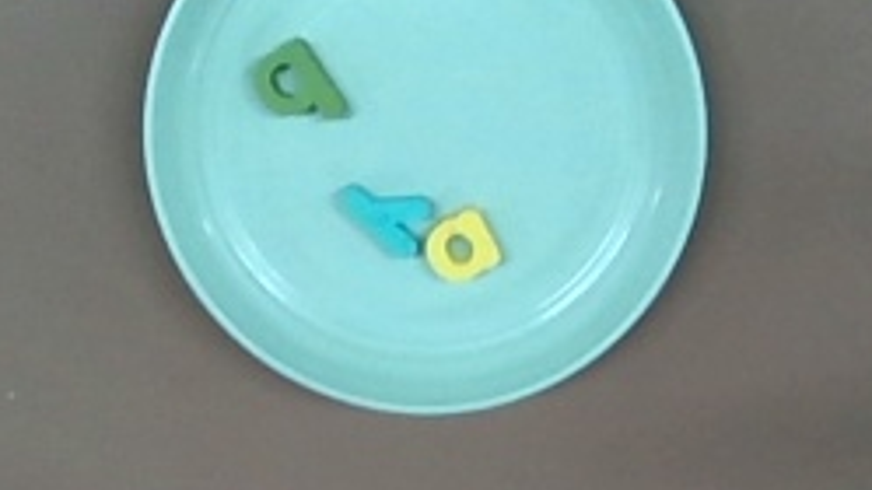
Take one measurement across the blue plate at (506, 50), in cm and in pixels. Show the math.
Actual size ≈ 19.7 cm
Edge pixels: (145, 133), (705, 133)
Apparent size = 705 - 145 = 560 px
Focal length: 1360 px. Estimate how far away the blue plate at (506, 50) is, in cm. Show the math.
Depth = focal length * actual size / apparent size = 1360 * 19.7 / 560 = 47.8 cm
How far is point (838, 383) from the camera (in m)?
0.533
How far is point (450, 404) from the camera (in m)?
0.513
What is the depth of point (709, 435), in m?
0.541
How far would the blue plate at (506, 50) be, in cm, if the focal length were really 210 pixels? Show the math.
Depth = focal length * actual size / apparent size = 210 * 19.7 / 560 = 7.4 cm
